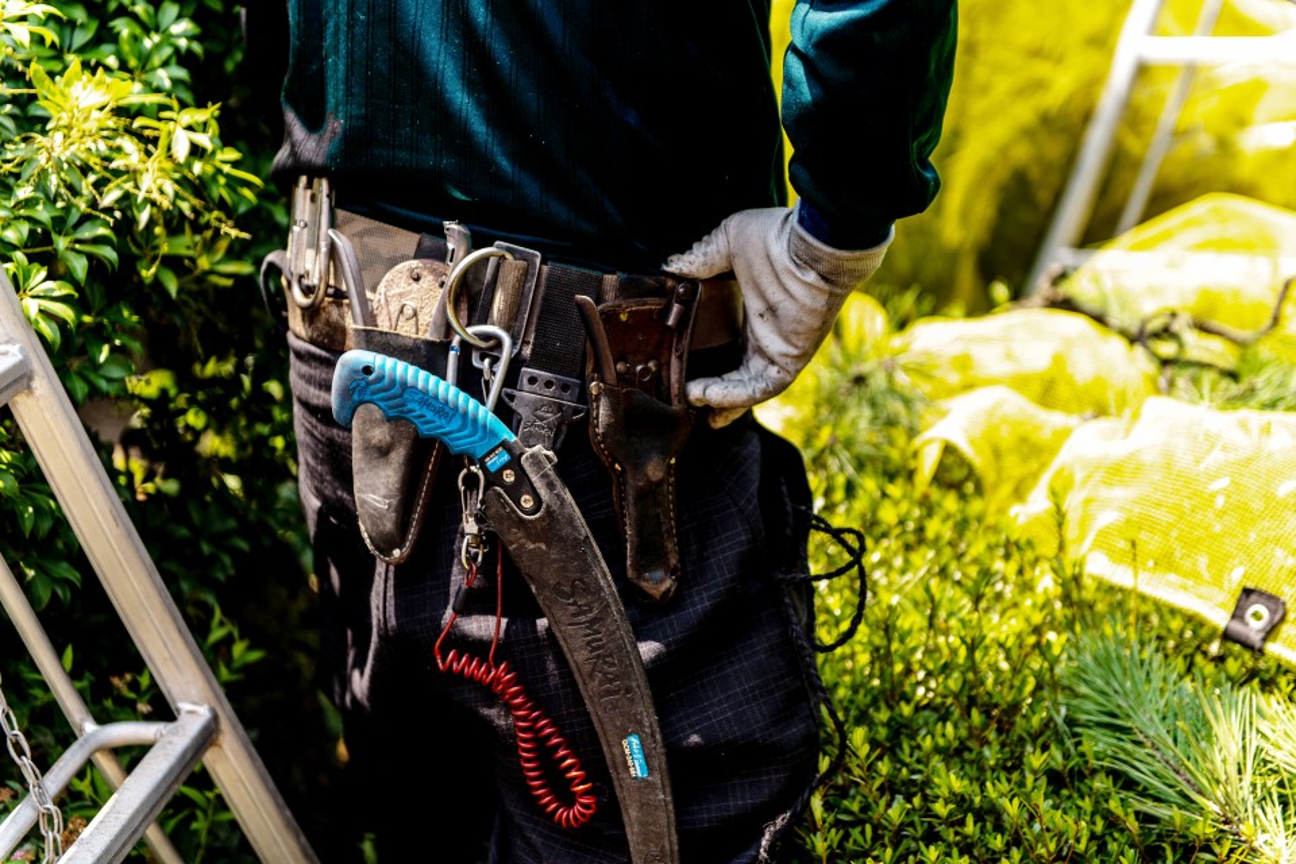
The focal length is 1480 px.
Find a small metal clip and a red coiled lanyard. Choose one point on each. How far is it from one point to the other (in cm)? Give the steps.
Small metal clip: pixel (309, 240), depth: about 102.9 cm
Red coiled lanyard: pixel (516, 695), depth: about 97.5 cm
Gap across the image: about 34.2 cm
Depth gap = 102.9 - 97.5 = 5.4 cm
Distance = sqrt(gap across the image^2 + depth gap^2) = sqrt(34.2^2 + 5.4^2) = 34.6 cm
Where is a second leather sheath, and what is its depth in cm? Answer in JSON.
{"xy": [644, 429], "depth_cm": 96.9}
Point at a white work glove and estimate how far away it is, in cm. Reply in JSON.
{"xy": [771, 301], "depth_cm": 95.8}
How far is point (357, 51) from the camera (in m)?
0.981
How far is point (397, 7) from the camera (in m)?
0.963
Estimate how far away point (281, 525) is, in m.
1.369
